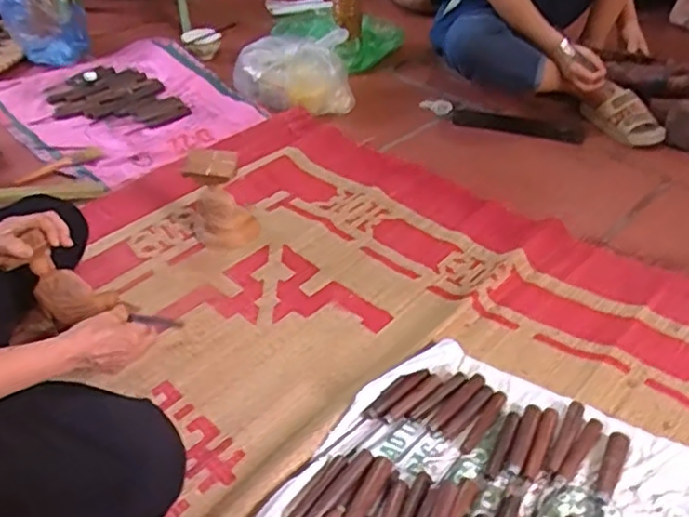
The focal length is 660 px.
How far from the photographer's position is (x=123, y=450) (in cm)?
72.6

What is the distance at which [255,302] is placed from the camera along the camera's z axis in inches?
42.37

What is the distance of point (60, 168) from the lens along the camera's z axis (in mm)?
1348

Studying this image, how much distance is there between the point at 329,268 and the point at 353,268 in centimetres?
4.2

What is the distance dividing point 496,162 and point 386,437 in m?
0.766

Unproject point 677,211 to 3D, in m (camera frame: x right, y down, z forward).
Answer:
(0.650, -0.092, 1.280)

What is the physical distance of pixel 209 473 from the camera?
82.7 centimetres

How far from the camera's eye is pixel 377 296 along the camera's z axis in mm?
1085

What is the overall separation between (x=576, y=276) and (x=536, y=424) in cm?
35.0

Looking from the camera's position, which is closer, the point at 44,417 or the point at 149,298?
the point at 44,417

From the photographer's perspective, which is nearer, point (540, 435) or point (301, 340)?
point (540, 435)

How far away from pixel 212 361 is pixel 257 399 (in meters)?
0.106

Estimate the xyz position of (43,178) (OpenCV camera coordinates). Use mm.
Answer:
(-608, -162, 1322)

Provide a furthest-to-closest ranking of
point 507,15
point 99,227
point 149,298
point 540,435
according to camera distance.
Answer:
1. point 507,15
2. point 99,227
3. point 149,298
4. point 540,435

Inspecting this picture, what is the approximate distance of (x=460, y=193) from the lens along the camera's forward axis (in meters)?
1.304

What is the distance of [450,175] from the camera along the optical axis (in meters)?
1.359

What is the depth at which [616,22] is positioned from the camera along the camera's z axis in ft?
5.372

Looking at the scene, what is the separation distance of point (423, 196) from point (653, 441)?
631mm

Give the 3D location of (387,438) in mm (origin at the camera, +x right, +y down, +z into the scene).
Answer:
(56, 237, 863)

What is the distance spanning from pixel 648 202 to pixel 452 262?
0.458 metres

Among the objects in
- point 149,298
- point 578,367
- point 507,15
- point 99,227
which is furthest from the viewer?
point 507,15

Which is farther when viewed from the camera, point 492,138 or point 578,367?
point 492,138

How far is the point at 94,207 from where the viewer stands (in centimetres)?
126.7
